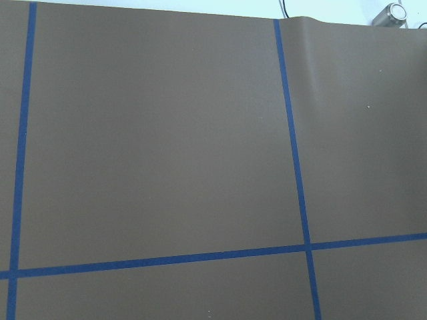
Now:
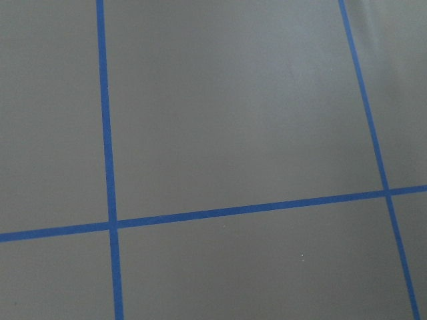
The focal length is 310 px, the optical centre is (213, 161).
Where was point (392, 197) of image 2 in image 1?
[313, 251]
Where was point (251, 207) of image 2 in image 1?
[160, 259]
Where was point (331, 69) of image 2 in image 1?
[261, 117]
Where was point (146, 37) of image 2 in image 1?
[70, 83]
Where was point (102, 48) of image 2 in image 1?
[24, 93]
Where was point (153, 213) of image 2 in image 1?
[57, 262]
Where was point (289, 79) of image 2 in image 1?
[215, 128]
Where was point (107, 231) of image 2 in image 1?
[7, 280]
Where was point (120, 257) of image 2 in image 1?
[17, 307]
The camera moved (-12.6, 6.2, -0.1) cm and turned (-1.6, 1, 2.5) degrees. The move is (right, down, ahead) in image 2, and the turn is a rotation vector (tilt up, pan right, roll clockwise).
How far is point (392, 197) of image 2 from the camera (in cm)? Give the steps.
Same point in image 1: (313, 251)
Lens distortion: small
Without the rotation = (313, 251) rotated by (1.6, -1, -2.5) degrees = (310, 237)
Shift in x = 310 - 392 = -82 px
Pixels from centre = 310 - 213 = 97 px
Depth = (focal length * move right - pixels from centre * move ahead) / shift = (310 * (-12.6) - 97 * (-0.1)) / (-82) = (-3906 - (-9.7)) / (-82) = -3896.3 / (-82) = 47.5 cm
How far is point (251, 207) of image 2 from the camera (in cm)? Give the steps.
Same point in image 1: (160, 259)
Lens distortion: small
Without the rotation = (160, 259) rotated by (1.6, -1, -2.5) degrees = (159, 252)
Shift in x = 159 - 251 = -92 px
Pixels from centre = 159 - 213 = -54 px
Depth = (focal length * move right - pixels from centre * move ahead) / shift = (310 * (-12.6) - (-54) * (-0.1)) / (-92) = (-3906 - 5.4) / (-92) = -3911.4 / (-92) = 42.5 cm
